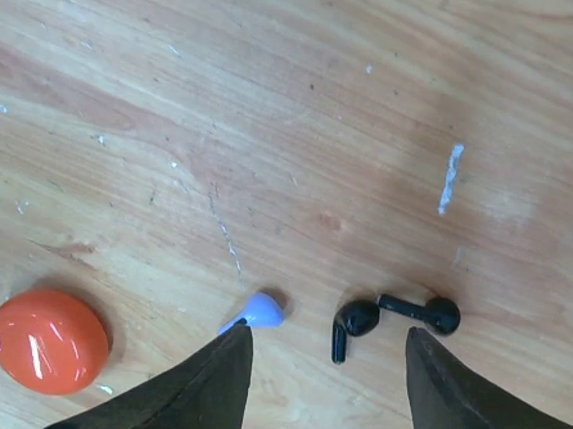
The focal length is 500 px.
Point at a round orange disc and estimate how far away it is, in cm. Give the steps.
Pixel: (49, 339)
Edge pixels: (9, 300), (91, 382)
Span in pixels = √((91 - 9)² + (382 - 300)²) = 116 px
Actual span ≈ 4.8 cm
Depth = focal length · actual span / span in pixels = 500 · 4.8 / 116 = 20.7 cm
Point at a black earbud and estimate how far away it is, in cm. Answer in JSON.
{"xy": [357, 317], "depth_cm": 19.9}
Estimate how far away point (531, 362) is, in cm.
20.9
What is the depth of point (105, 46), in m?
0.177
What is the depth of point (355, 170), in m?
0.185
